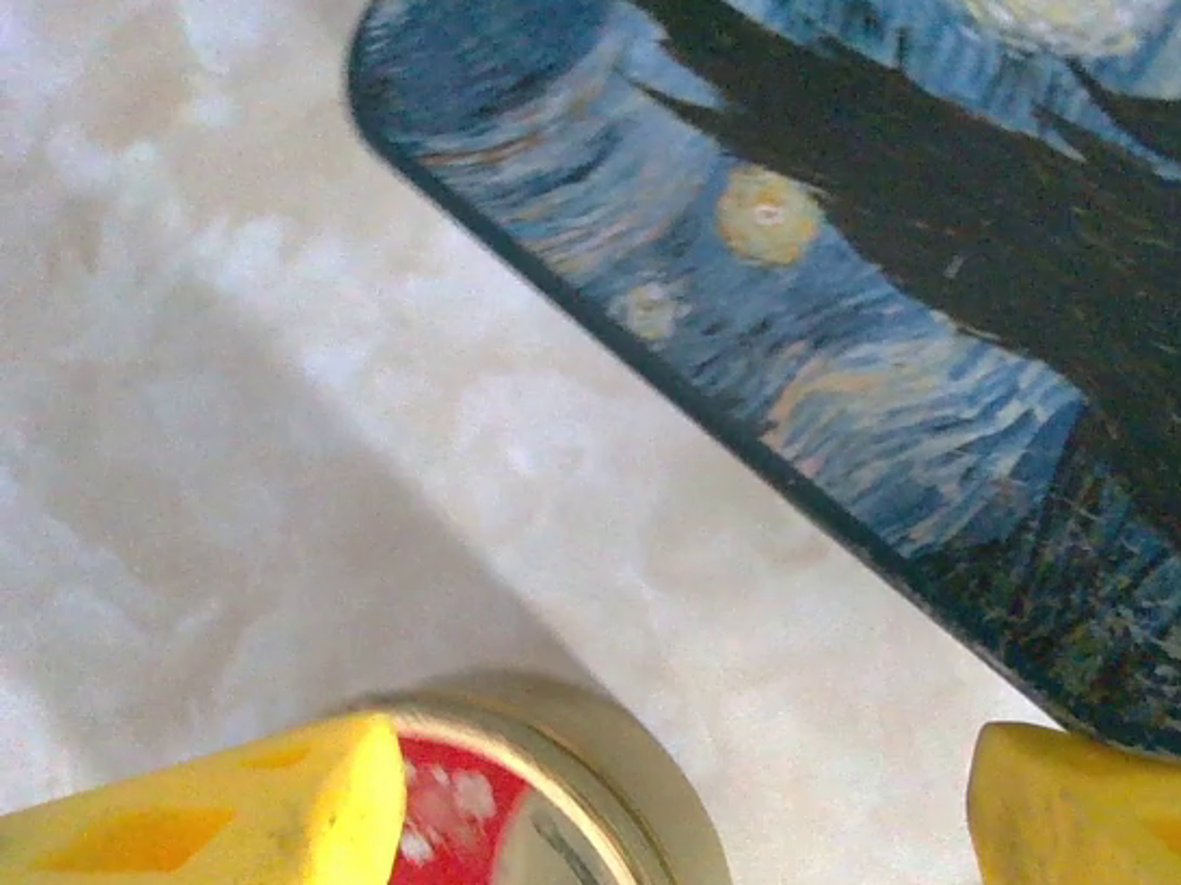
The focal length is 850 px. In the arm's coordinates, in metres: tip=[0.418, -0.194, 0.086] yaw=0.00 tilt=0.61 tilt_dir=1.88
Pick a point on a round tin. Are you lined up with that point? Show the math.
Round tin: pixel (559, 842)
Spot straight below the gripper: (760, 674)
Offset right in the picture ~ -0.026 m
Offset up in the picture ~ -0.021 m
Picture right, in the arm's axes = (cos(yaw), sin(yaw)) = (cos(0.00), sin(0.00)) = (1.000, 0.000)
Picture up, in the arm's axes = (-sin(yaw), cos(yaw)) = (0.000, 1.000)
Move = offset right * picture right + offset up * picture up = -0.026 * (1.000, 0.000) + (-0.021) * (0.000, 1.000) = (-0.026, -0.021) m
New position = tip + move = (0.418, -0.194) + (-0.026, -0.021) = (0.392, -0.215) m
Distance to move = sqrt((-0.026)**2 + (-0.021)**2) = 0.033 m
Lined up (within 0.02 m)? 0.033 >= 0.02, so no
